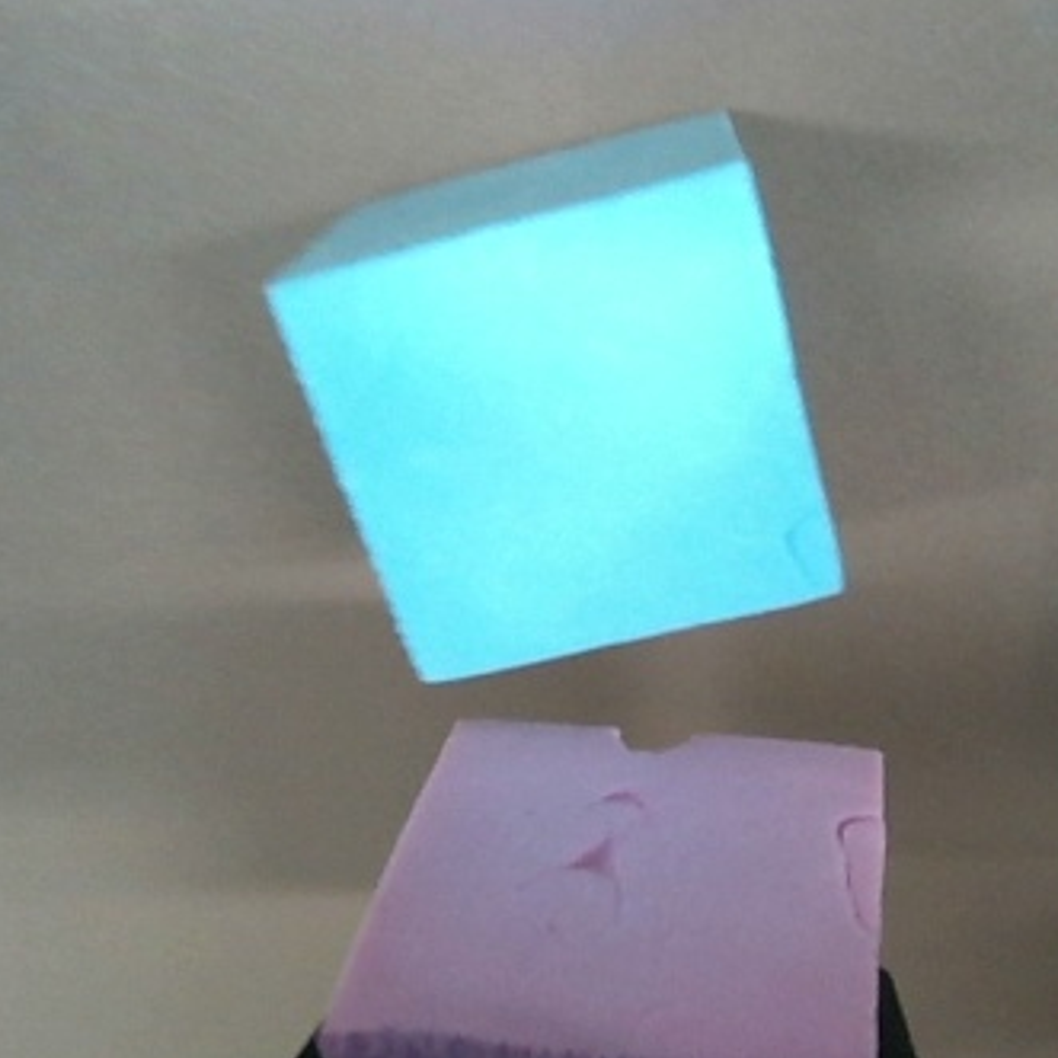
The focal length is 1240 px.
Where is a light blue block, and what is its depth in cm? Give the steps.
Pixel: (538, 346)
Endpoints: (333, 463), (792, 349)
Apparent size = sqrt((792 - 333)**2 + (463 - 349)**2) = 473 px
True size ~ 6.0 cm
Depth = focal length * true size / apparent size = 1240 * 6.0 / 473 = 15.7 cm
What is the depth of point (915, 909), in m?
0.27
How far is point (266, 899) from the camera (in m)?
0.27
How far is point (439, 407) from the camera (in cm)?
15.7
